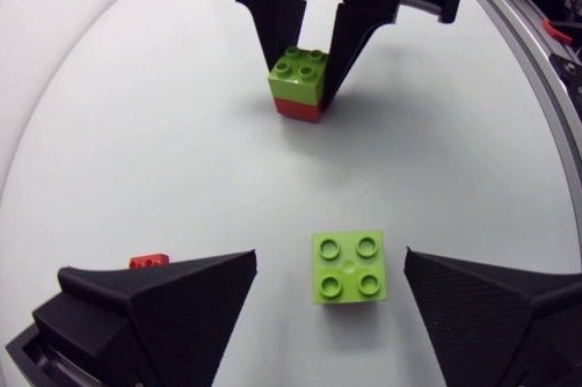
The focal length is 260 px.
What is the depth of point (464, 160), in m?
0.165
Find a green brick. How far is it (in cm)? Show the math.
Position in the image: (347, 250)
Edge pixels: (312, 268), (384, 265)
Apparent span = √((384 − 312)² + (268 − 265)²) = 72 px
True span ≈ 3.0 cm
Distance from the camera = focal length × true span ÷ apparent span = 260 × 3.0 ÷ 72 = 10.8 cm
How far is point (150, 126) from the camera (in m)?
0.194
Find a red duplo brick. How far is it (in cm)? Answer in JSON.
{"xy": [306, 111], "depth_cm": 17.1}
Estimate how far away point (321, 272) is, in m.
0.106
